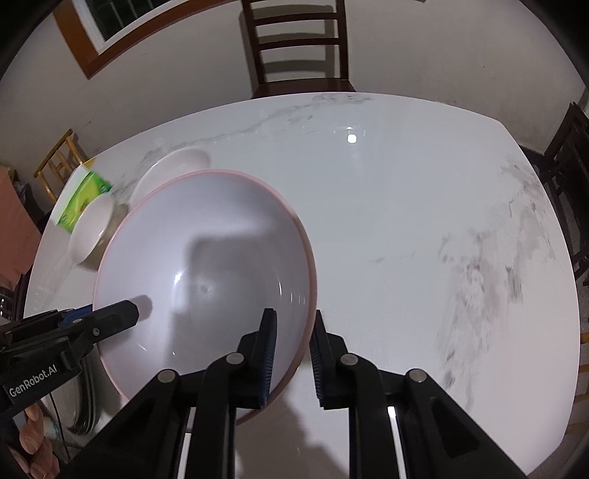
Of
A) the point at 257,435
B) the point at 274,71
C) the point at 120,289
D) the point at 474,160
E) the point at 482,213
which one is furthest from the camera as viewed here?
the point at 274,71

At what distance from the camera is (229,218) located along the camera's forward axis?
157 mm

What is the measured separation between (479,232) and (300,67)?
3.056 ft

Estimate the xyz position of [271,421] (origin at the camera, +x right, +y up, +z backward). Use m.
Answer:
(-0.018, -0.150, -0.163)

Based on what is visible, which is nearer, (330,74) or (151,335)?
(151,335)

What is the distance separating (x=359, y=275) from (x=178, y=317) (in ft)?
0.543

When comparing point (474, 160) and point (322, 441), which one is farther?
point (474, 160)

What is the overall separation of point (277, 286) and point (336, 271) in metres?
0.072

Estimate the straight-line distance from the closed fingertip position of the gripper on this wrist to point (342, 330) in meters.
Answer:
0.081

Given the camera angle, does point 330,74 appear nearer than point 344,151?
No

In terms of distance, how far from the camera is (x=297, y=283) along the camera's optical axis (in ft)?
0.406

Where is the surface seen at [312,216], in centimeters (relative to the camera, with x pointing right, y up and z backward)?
(2.3, 4.0, -24.0)

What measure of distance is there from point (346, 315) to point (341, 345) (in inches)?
4.40

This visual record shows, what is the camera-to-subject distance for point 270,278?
16.6cm

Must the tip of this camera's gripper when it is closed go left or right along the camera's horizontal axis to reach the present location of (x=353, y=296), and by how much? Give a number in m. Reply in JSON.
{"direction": "right", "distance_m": 0.056}

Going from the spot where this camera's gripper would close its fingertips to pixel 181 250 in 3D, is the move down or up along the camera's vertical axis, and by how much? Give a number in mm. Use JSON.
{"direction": "up", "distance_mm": 40}

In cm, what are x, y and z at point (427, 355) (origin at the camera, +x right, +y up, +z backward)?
(12.6, -9.2, -16.6)

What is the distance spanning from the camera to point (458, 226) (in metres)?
0.210

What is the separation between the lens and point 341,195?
0.807ft

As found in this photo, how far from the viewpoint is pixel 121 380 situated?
94 millimetres

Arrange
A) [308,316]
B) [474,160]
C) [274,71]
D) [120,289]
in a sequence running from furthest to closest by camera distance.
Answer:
1. [274,71]
2. [474,160]
3. [120,289]
4. [308,316]

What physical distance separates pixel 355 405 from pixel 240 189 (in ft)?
0.415

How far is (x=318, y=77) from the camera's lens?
750 millimetres

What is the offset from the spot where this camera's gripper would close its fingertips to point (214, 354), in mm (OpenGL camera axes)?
(-61, -41, -29)

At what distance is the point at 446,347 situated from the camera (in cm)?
16.4

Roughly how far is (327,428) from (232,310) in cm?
13.5

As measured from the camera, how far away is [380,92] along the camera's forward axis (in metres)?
0.788
